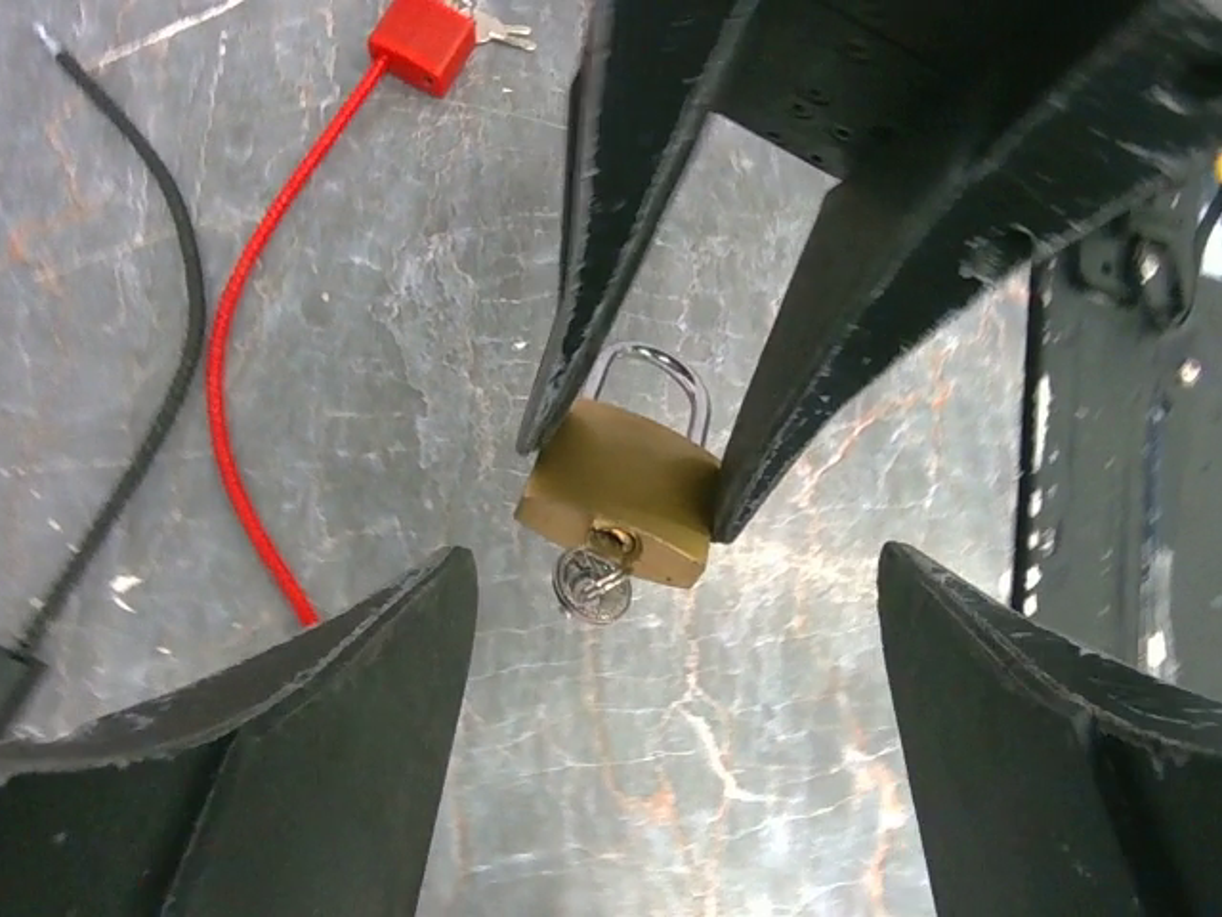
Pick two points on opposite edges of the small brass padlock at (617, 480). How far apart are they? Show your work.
Real span ~ 3.5 cm
Endpoints: (552, 439), (710, 540)
Apparent span = sqrt((710 - 552)**2 + (540 - 439)**2) = 188 px
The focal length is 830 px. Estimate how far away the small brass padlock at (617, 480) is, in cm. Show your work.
Distance = focal length * real span / apparent span = 830 * 3.5 / 188 = 15.5 cm
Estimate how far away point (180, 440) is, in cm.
29.0
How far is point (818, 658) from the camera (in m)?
0.325
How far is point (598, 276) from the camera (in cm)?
12.7
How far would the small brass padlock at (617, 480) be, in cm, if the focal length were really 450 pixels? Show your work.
Distance = focal length * real span / apparent span = 450 * 3.5 / 188 = 8.4 cm
